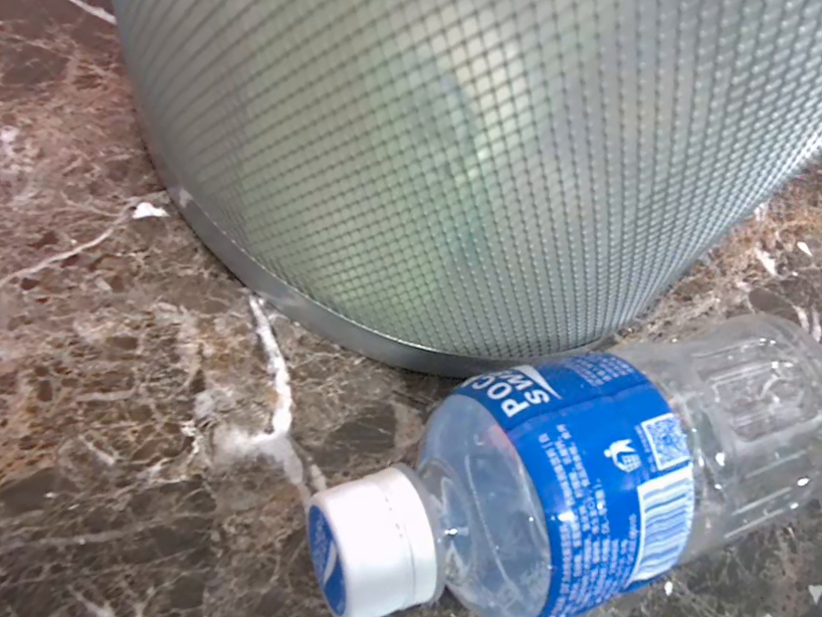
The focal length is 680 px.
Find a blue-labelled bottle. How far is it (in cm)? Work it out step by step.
Location: (597, 467)
Edges: (527, 365), (633, 589)
Apparent size = √((633 − 527)² + (589 − 365)²) = 248 px
Physical size ≈ 5.9 cm
Distance from the camera = focal length × physical size / apparent size = 680 × 5.9 / 248 = 16.2 cm
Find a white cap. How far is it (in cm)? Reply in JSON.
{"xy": [369, 527], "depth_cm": 14.9}
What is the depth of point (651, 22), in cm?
11.4
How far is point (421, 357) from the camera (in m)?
0.21
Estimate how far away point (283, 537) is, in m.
0.19
